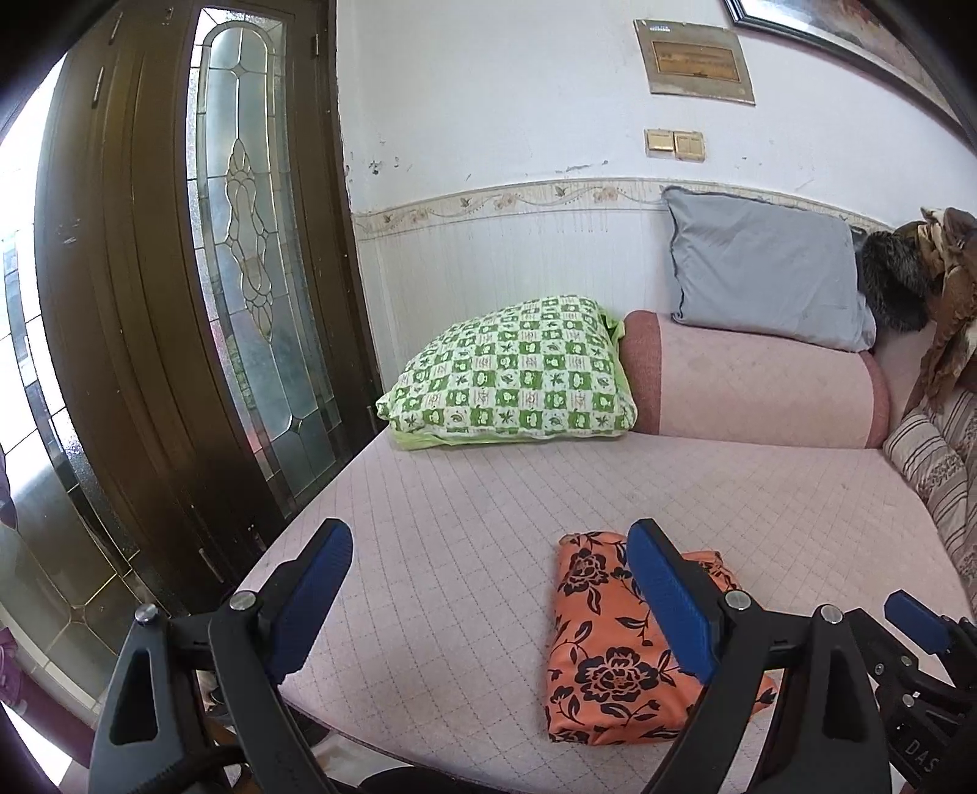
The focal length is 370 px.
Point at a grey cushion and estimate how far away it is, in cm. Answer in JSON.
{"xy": [755, 265], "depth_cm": 70.7}
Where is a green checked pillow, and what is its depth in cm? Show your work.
Location: (534, 371)
Endpoints: (399, 378), (620, 363)
Size in pixels = √((620 - 399)² + (378 - 363)²) = 222 px
Actual size ≈ 48.3 cm
Distance = focal length × actual size / size in pixels = 370 × 48.3 / 222 = 80.5 cm
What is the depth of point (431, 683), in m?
0.341
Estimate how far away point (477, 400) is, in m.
0.730
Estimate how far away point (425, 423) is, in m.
0.741
